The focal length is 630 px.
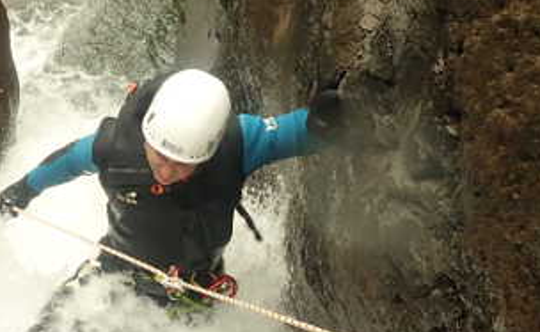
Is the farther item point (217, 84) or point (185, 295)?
point (185, 295)

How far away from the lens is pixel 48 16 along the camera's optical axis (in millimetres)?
7946

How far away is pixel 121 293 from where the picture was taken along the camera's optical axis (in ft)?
14.5

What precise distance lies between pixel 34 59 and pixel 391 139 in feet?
19.2

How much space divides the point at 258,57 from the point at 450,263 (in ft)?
8.32

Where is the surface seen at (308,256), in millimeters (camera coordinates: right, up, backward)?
(211, -536, -3778)

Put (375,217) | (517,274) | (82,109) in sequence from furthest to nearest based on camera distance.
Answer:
1. (82,109)
2. (375,217)
3. (517,274)

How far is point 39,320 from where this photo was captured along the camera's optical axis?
164 inches

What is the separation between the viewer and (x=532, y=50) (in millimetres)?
2144

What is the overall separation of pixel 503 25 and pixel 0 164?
482 cm

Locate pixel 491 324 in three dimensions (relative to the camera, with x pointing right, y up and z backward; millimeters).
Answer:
(762, -558, -2342)

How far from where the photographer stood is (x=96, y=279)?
4.20 metres

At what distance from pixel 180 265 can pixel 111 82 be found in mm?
4163

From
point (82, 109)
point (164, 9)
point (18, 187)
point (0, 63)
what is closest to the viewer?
point (18, 187)

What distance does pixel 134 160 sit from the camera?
321 centimetres

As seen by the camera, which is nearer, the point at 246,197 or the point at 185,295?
the point at 185,295

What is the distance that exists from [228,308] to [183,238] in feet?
3.88

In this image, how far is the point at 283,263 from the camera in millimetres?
4386

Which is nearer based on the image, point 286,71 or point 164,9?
point 286,71

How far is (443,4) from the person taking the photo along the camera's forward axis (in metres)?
2.49

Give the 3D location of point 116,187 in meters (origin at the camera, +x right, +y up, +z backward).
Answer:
(-0.84, -0.12, -3.33)

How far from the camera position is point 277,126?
320 centimetres

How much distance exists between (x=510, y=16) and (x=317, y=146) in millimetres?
1170
